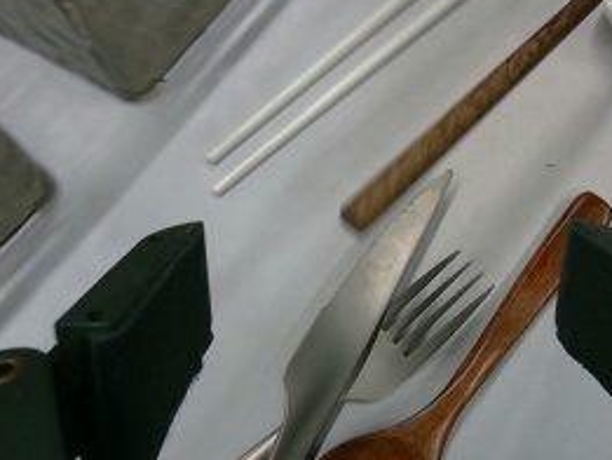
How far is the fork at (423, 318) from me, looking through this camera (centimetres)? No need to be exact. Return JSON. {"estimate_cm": 18}
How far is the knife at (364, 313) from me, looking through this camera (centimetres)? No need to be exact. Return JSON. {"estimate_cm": 18}
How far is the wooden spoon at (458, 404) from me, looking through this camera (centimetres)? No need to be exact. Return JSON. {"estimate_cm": 16}
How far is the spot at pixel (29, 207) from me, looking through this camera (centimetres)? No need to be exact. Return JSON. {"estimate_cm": 20}
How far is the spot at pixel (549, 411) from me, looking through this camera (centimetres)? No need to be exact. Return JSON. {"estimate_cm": 17}
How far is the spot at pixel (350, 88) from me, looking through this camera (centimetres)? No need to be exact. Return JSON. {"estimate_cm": 22}
